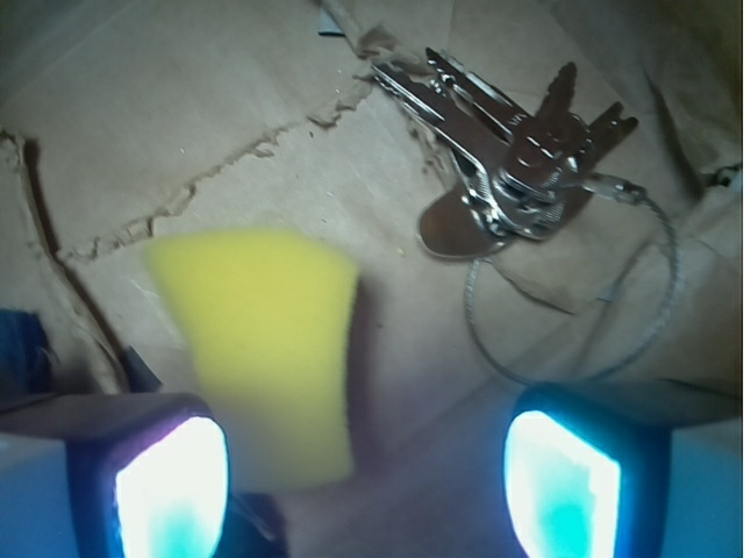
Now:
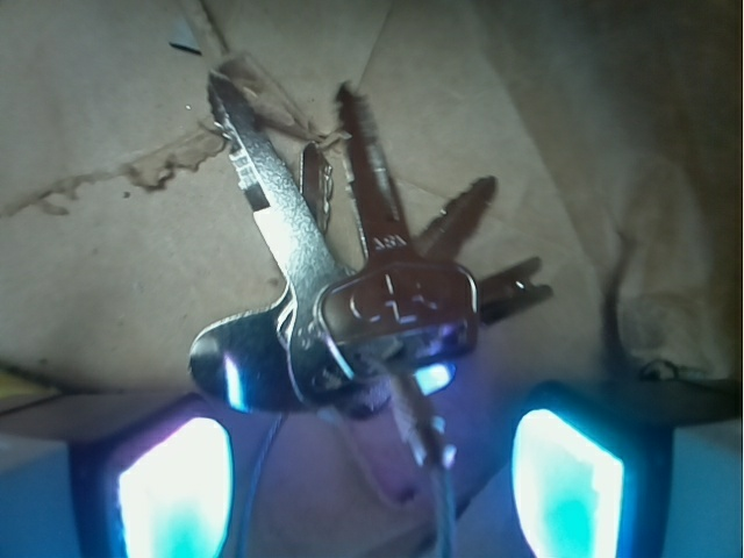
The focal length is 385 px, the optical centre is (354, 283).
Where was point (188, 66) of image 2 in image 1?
[333, 45]
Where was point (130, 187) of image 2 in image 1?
[313, 129]
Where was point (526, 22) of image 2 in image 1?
out of view
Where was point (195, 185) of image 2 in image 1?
[357, 119]
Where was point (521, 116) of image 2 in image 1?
[565, 30]
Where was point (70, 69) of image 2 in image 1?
[252, 61]
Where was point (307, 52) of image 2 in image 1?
[410, 19]
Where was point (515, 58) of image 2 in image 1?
out of view
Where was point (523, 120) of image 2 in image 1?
[567, 32]
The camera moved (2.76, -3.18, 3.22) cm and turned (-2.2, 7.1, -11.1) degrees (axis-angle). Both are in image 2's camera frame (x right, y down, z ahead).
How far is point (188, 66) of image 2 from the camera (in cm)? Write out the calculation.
Match in image 1: (333, 45)
Lens distortion: too large to triangulate
Depth by eye ≈ 7.4 cm
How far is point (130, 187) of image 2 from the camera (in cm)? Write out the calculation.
Match in image 1: (313, 129)
Lens distortion: small
Without the rotation = (313, 129) rotated by (2.2, -7.1, 11.1) degrees = (296, 99)
Parallax in x = 296 - 130 = 166 px
Pixels from centre = 296 - 354 = -58 px
Depth = (focal length * move right - pixels from centre * move ahead) / parallax = (385 * 2.76 - (-58) * 3.22) / 166 = (1062.6 - (-186.76)) / 166 = 1249.36 / 166 = 7.5 cm
